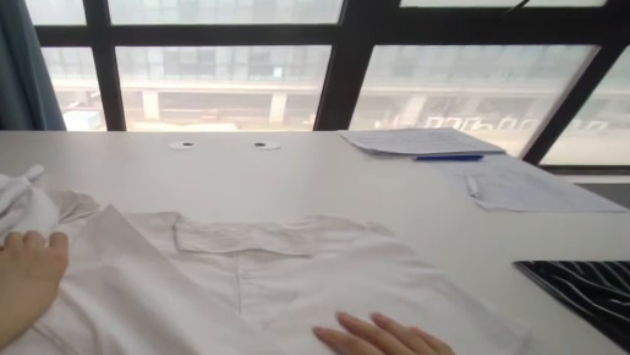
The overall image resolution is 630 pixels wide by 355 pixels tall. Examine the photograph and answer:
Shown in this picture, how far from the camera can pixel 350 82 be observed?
146.5 cm

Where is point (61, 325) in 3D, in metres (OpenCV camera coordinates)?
(-0.217, 0.171, 0.269)

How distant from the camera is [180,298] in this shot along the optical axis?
0.35 meters

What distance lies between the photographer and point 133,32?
124.4 cm

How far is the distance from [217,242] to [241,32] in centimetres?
117.9

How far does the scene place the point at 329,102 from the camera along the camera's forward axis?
1478 mm

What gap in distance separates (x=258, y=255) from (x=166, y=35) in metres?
1.19

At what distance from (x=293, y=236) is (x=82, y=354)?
0.32m

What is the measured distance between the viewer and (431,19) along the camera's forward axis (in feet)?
4.90

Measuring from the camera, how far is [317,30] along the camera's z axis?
1435mm

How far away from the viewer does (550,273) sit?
20.33 inches

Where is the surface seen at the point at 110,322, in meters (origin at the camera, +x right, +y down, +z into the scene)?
(-0.178, 0.170, 0.287)

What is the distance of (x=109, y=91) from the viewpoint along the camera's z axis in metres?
1.30

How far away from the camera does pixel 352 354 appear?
0.32 metres

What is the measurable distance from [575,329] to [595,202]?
422 millimetres

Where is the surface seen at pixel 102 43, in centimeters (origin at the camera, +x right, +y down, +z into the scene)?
(-65.5, -56.2, 118.2)
